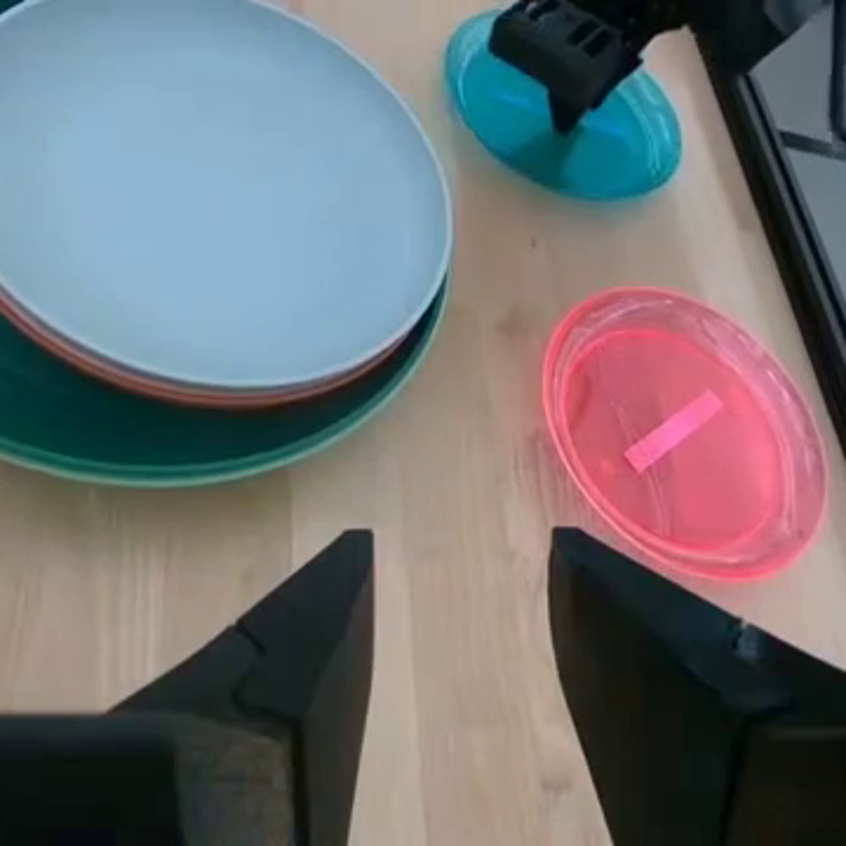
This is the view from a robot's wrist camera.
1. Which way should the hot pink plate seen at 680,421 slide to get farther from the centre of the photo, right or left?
Right
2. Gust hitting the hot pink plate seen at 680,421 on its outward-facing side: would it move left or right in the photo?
Left
